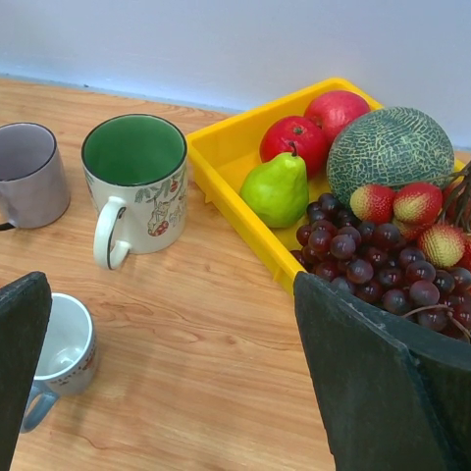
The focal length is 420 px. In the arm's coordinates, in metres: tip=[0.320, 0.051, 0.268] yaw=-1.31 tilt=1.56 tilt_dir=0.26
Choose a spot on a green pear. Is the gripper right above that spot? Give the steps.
Green pear: pixel (276, 186)
Going straight down, the gripper lands at: (169, 447)
Offset right in the image ~ 0.107 m
Offset up in the image ~ 0.225 m
Image right, in the arm's axes = (cos(yaw), sin(yaw)) = (cos(-1.31), sin(-1.31)) = (0.258, -0.966)
Image up, in the arm's axes = (-sin(yaw), cos(yaw)) = (0.966, 0.258)
Move = offset right * image right + offset up * image up = 0.107 * (0.258, -0.966) + 0.225 * (0.966, 0.258) = (0.245, -0.045) m
New position = tip + move = (0.320, 0.051) + (0.245, -0.045) = (0.565, 0.006) m
Distance to move = sqrt(0.245**2 + (-0.045)**2) = 0.249 m
Lined up (within 0.02 m)? 0.249 >= 0.02, so no
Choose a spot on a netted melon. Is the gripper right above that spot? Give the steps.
Netted melon: pixel (392, 149)
Going straight down, the gripper lands at: (169, 447)
Offset right in the image ~ 0.208 m
Offset up in the image ~ 0.227 m
Image right, in the arm's axes = (cos(yaw), sin(yaw)) = (cos(-1.31), sin(-1.31)) = (0.258, -0.966)
Image up, in the arm's axes = (-sin(yaw), cos(yaw)) = (0.966, 0.258)
Move = offset right * image right + offset up * image up = 0.208 * (0.258, -0.966) + 0.227 * (0.966, 0.258) = (0.273, -0.142) m
New position = tip + move = (0.320, 0.051) + (0.273, -0.142) = (0.593, -0.091) m
Distance to move = sqrt(0.273**2 + (-0.142)**2) = 0.308 m
Lined up (within 0.02 m)? 0.308 >= 0.02, so no
